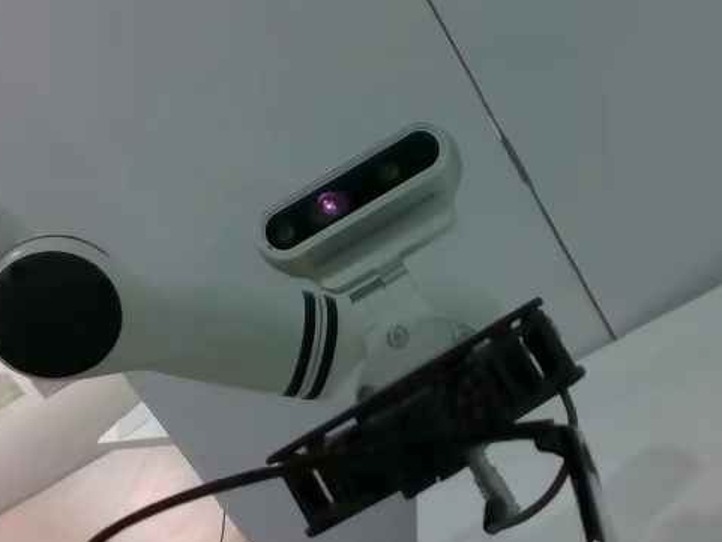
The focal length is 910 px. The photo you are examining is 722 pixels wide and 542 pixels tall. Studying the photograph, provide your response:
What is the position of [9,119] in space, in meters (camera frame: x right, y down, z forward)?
(-0.268, -0.116, 0.712)

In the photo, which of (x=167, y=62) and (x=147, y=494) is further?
(x=147, y=494)

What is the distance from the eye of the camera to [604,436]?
66.8 cm

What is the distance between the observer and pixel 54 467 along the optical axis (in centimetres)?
376.2

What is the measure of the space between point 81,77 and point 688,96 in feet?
1.56

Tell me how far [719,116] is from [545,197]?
0.15 meters

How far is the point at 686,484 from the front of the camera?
576 millimetres

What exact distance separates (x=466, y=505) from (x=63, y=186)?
39.8 centimetres

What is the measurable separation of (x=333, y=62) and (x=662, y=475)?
383mm

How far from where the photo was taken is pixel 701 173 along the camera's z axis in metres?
0.75

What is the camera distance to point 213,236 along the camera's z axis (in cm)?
74.6

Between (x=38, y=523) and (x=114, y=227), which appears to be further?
(x=38, y=523)

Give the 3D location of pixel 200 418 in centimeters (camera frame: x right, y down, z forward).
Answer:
(-13.8, 12.7, 79.0)

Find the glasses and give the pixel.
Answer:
(595, 521)

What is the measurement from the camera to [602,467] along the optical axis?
25.02 inches

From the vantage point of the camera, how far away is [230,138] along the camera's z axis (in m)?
0.72

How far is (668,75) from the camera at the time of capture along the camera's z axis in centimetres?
71.6

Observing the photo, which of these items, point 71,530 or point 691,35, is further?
point 71,530
